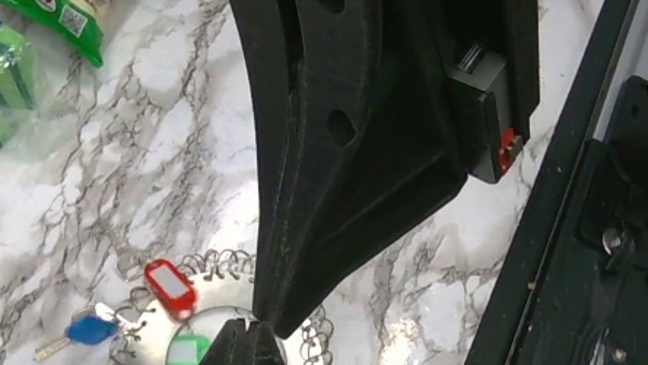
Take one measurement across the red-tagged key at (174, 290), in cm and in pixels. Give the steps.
Physical size ~ 5.0 cm
Edges: (153, 261), (191, 314)
Apparent size = sqrt((191 - 153)**2 + (314 - 261)**2) = 65 px
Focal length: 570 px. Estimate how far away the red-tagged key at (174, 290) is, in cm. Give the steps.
Depth = focal length * physical size / apparent size = 570 * 5.0 / 65 = 43.8 cm
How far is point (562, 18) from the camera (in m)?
0.58
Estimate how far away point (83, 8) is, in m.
0.43
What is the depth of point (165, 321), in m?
0.41
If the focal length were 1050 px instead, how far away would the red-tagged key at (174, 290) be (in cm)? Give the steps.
Depth = focal length * physical size / apparent size = 1050 * 5.0 / 65 = 80.8 cm
